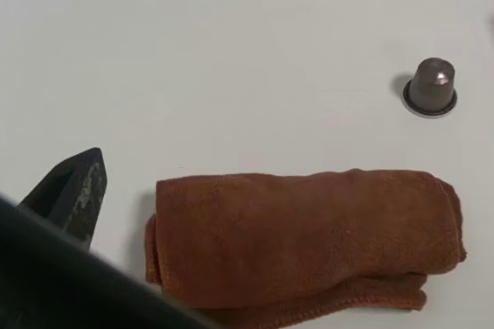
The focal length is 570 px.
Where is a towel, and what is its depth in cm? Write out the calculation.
Pixel: (301, 241)
Edges: (145, 259), (464, 246)
Apparent size = √((464 - 145)² + (259 - 246)²) = 319 px
True size ≈ 16.4 cm
Distance from the camera = focal length · true size / apparent size = 570 · 16.4 / 319 = 29.3 cm
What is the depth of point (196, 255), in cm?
28.0
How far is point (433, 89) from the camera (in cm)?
35.8
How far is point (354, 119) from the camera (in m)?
0.375
